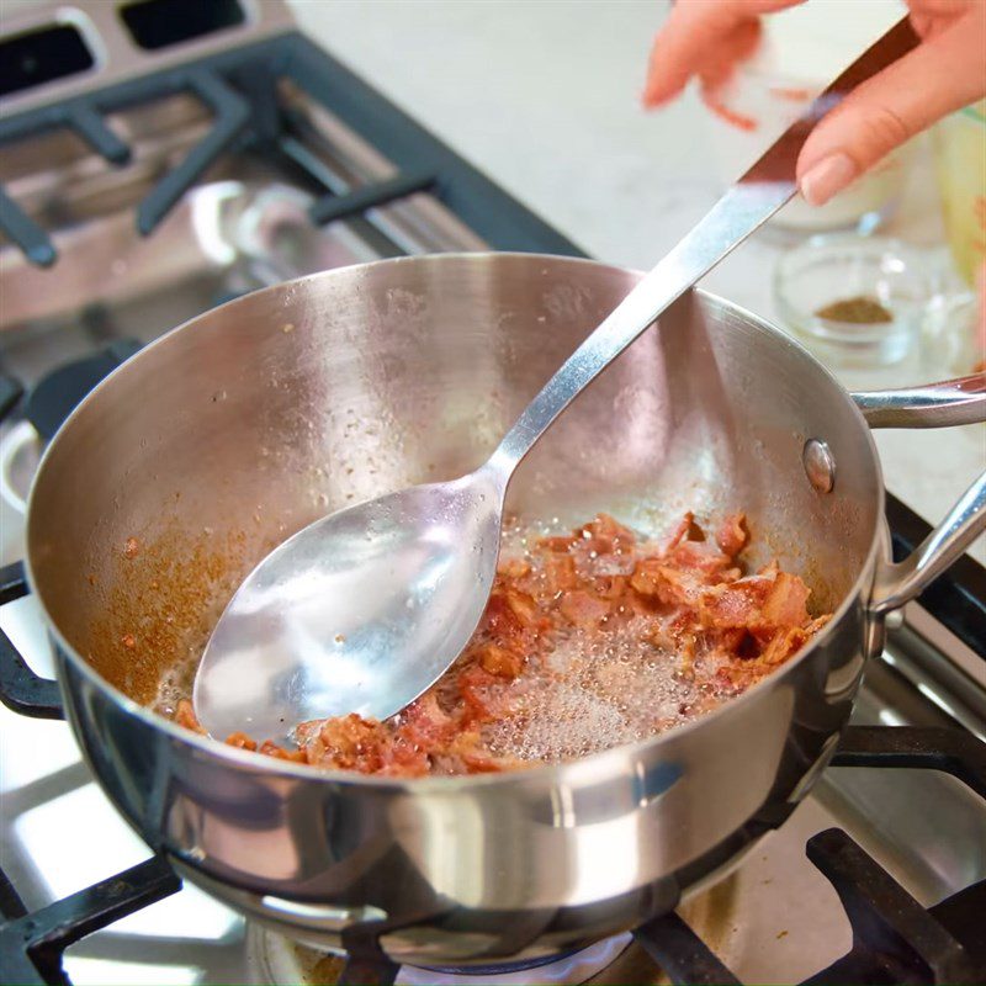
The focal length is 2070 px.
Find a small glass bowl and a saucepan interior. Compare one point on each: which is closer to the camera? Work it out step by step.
Small glass bowl: pixel (858, 285), depth ≈ 84.9 cm
Saucepan interior: pixel (417, 420), depth ≈ 76.0 cm
Compare the depths: 76.0 < 84.9
Answer: saucepan interior
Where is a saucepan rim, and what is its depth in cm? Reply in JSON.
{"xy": [456, 780], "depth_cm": 51.2}
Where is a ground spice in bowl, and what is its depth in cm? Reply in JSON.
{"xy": [855, 312], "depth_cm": 82.4}
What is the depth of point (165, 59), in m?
0.958
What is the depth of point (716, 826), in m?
0.551
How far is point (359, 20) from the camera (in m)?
1.069
